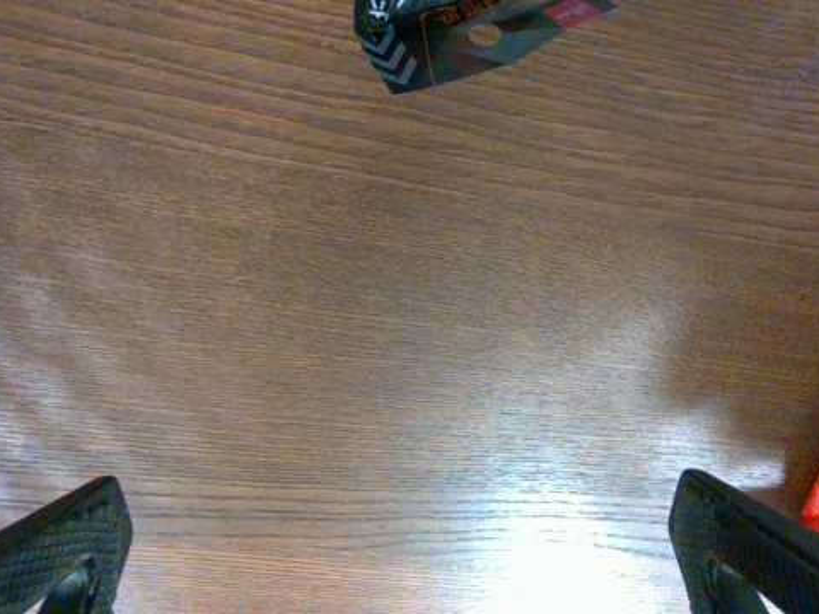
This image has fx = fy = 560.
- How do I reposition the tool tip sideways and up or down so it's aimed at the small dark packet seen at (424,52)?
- 0.7 centimeters to the right, then 6.8 centimeters up
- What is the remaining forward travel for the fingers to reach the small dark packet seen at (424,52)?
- 11.8 centimeters
